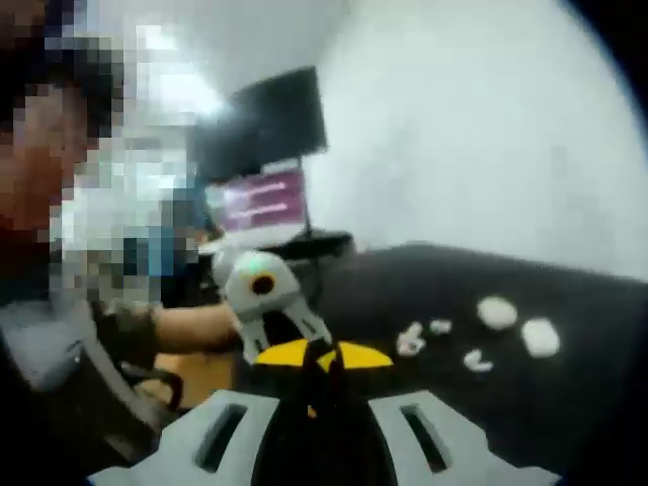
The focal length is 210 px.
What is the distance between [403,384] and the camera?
6.3 centimetres

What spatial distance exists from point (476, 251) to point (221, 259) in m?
0.68

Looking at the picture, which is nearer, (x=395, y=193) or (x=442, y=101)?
(x=442, y=101)

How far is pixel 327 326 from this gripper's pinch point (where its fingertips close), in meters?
0.19

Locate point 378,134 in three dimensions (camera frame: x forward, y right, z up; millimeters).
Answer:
(934, 264, 539)

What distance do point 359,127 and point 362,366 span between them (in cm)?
122.6

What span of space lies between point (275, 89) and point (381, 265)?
2.375 feet

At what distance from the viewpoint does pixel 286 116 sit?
0.66 m

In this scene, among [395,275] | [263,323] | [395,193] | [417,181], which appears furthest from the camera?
[395,193]

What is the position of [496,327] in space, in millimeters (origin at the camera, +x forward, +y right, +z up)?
(187, 213, -104)

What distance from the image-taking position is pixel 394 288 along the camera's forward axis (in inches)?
16.08

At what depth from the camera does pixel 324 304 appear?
0.38 m

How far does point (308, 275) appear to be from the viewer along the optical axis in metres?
0.58

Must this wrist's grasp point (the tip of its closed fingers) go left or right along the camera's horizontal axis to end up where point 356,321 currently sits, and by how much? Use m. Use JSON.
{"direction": "right", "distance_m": 0.038}

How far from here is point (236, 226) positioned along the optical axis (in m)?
0.84

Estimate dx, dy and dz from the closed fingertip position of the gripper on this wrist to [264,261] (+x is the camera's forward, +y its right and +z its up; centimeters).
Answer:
(7.7, -7.0, 3.8)

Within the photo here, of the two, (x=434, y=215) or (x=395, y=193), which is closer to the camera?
(x=434, y=215)

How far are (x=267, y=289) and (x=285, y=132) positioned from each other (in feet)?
2.14

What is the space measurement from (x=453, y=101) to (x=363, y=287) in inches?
26.07

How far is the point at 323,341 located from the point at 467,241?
2.119ft

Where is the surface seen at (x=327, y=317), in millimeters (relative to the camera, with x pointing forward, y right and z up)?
(330, 5, -118)

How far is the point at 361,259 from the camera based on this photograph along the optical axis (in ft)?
2.27

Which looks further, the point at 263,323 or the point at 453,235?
the point at 453,235

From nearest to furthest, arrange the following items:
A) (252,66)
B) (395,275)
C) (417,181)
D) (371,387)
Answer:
1. (371,387)
2. (395,275)
3. (417,181)
4. (252,66)

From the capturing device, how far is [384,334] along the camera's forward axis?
0.840 ft

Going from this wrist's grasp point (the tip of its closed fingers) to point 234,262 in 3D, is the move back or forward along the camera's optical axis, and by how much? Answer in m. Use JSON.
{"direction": "forward", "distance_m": 0.078}

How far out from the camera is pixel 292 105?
0.64 meters
